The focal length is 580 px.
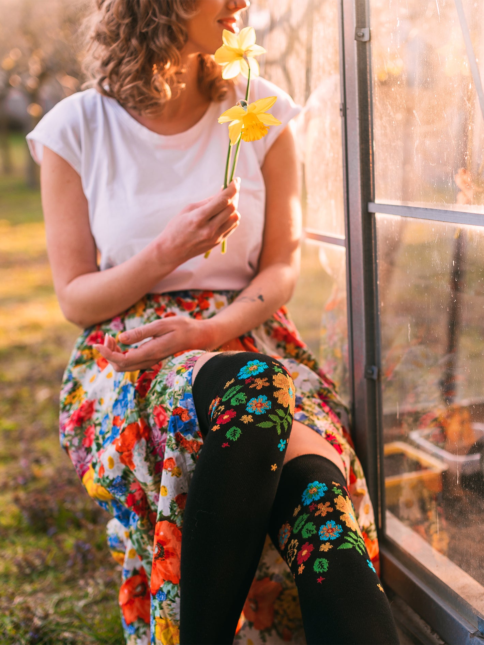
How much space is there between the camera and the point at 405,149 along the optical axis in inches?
40.3

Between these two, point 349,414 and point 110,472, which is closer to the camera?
point 110,472

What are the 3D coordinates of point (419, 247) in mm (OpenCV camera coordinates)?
(314, -133, 1024)

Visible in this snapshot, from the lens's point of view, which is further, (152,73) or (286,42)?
(286,42)

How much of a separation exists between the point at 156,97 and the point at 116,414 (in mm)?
689

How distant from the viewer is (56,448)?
2234 mm

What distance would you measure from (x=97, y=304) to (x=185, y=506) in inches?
19.8

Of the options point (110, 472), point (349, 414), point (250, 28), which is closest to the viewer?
point (250, 28)

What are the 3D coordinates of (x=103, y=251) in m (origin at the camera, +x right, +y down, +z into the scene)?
(-0.31, -0.16, 1.27)

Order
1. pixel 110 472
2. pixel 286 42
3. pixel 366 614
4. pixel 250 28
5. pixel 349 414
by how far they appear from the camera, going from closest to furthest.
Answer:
1. pixel 366 614
2. pixel 250 28
3. pixel 110 472
4. pixel 349 414
5. pixel 286 42

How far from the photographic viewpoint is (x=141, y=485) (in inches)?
40.6

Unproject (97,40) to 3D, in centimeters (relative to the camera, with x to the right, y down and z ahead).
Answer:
(-33, -64, 132)

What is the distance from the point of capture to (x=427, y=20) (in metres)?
0.93

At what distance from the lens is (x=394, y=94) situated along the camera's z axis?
40.6 inches

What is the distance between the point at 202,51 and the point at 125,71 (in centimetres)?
17

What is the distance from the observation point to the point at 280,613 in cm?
104

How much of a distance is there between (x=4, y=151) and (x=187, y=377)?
12788 mm

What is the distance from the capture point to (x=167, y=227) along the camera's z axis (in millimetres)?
1128

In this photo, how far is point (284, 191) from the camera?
1347mm

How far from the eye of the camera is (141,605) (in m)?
1.09

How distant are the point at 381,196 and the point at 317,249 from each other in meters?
0.44

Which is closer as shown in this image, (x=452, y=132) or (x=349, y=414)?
(x=452, y=132)

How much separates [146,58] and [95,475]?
2.90 feet
